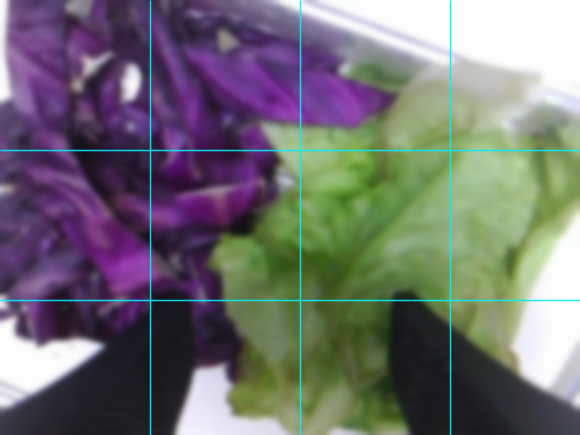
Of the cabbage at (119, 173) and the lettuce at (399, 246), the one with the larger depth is the cabbage.
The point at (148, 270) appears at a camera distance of 14.7cm.
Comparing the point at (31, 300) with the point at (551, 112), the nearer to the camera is the point at (551, 112).
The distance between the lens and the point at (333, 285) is 12.7cm.
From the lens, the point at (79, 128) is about 13.8cm away.
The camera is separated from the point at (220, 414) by 18.1cm.
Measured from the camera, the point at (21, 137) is 14.3cm away.
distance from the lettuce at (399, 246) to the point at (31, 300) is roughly 12.1cm
